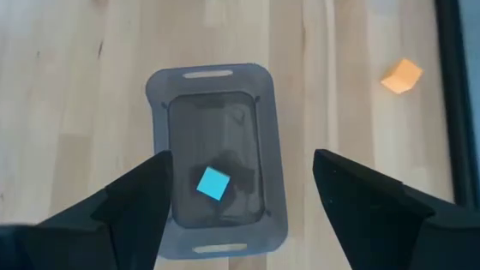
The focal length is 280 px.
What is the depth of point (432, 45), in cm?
39.2
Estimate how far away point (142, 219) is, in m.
0.07
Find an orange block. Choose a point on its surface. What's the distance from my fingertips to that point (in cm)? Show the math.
Where the fingertips would meet: pixel (246, 164), depth ≈ 10.9 cm
Orange block: pixel (399, 81), depth ≈ 35.9 cm
Ahead = object depth − fingertip depth = 35.9 − 10.9 = 25.0 cm
Right of the fingertips ≈ 22.5 cm
Down from the fingertips ≈ -6.5 cm
Straight-line distance = √(ahead² + right² + down²) = √(25.0² + 22.5² + (-6.5)²) = 34.3 cm
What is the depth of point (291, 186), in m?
0.36
